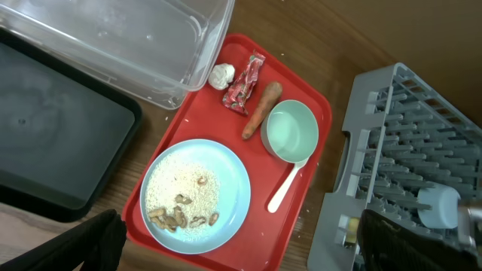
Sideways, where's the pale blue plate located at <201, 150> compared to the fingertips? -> left 6.9 centimeters
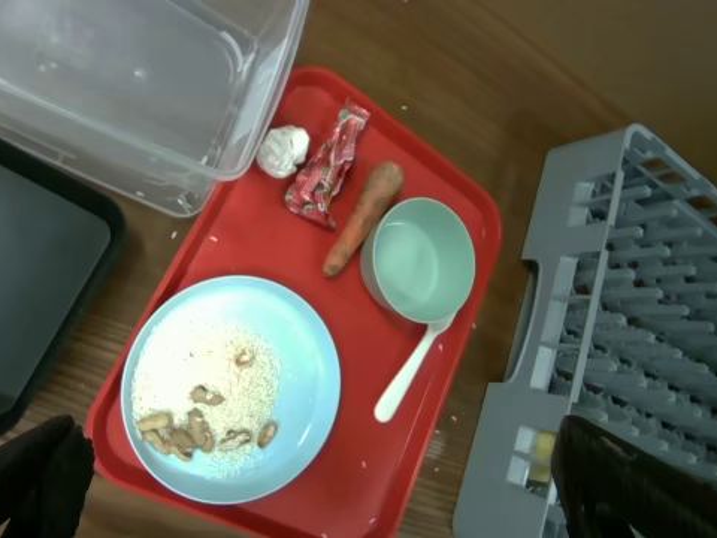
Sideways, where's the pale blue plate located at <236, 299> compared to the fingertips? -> left 7.3 centimeters
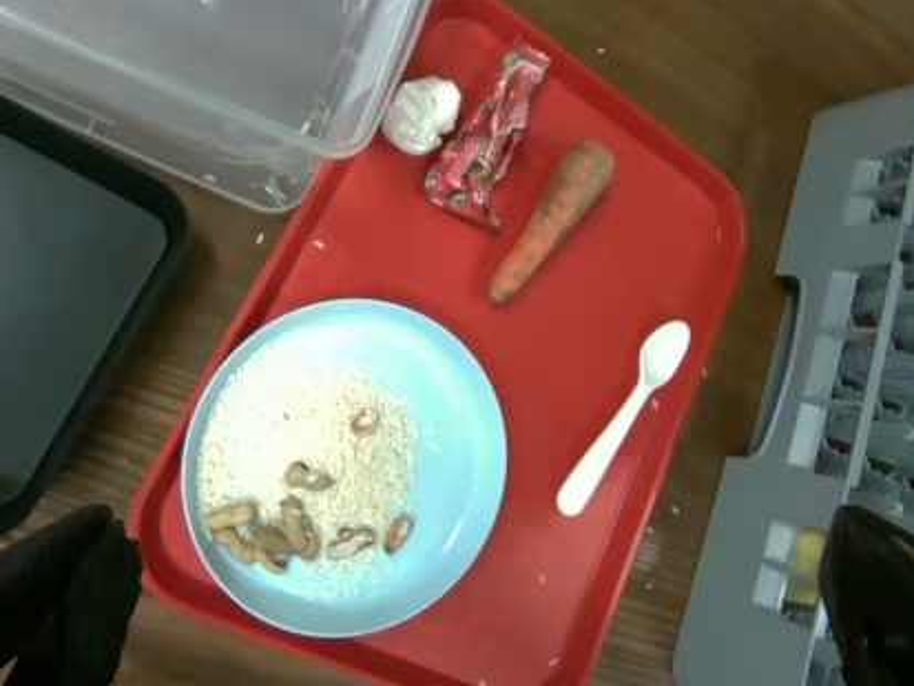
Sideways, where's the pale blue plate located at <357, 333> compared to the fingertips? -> left 7.1 centimeters
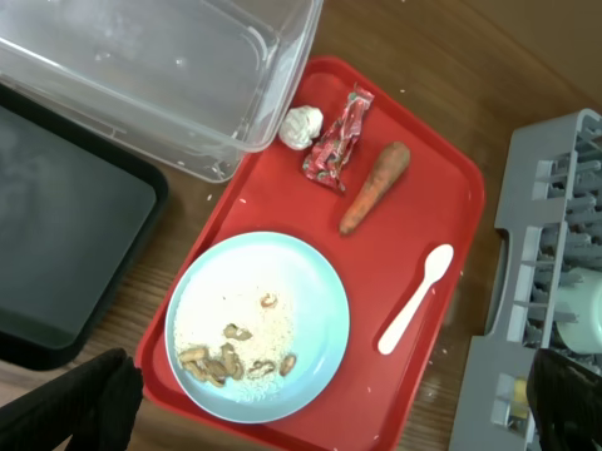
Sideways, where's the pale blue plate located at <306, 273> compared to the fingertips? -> left 3.0 centimeters
